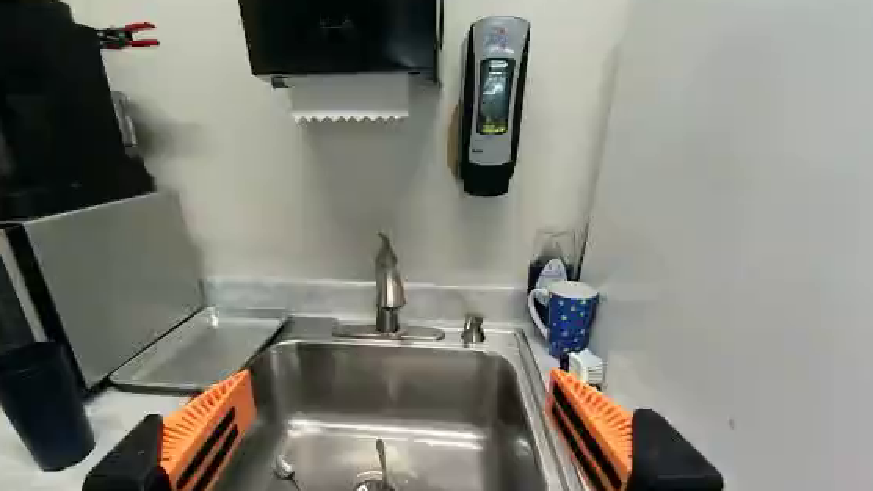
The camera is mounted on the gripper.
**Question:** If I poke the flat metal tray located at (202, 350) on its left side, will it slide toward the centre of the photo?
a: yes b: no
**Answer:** a

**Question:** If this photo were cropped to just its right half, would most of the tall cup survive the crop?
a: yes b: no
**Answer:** b

